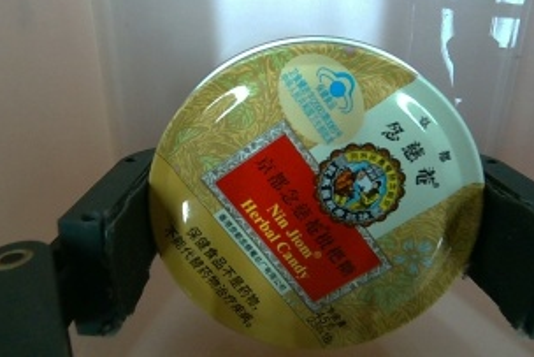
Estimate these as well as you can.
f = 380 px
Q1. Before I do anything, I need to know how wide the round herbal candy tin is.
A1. It measures about 6.0 centimeters.

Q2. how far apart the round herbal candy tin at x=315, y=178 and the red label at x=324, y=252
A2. roughly 1.5 centimeters

